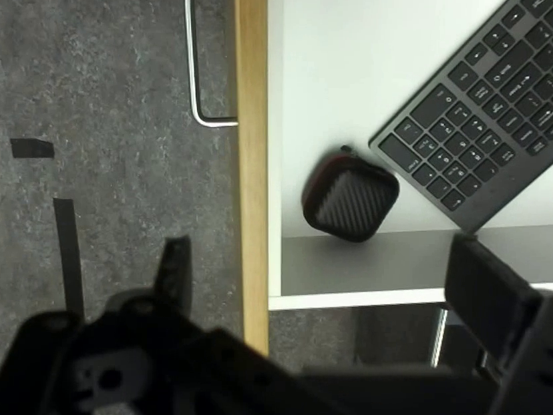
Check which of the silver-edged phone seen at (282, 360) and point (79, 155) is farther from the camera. No silver-edged phone visible
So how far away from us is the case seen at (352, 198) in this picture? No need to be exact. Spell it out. Forty-two centimetres
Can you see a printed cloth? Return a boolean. False
